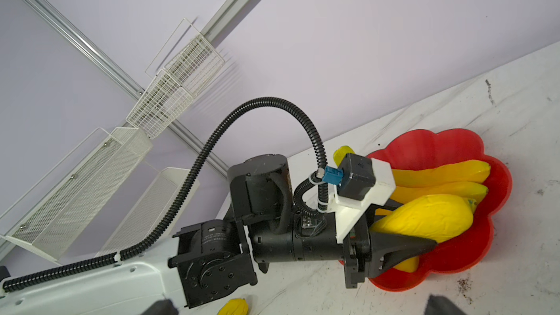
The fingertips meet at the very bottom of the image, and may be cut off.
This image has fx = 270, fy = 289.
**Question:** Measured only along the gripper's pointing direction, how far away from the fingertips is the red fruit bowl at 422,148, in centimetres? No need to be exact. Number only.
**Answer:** 34

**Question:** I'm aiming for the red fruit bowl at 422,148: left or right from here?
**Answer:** right

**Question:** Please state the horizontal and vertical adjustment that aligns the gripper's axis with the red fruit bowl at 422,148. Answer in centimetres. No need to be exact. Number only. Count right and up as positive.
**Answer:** 21, -10

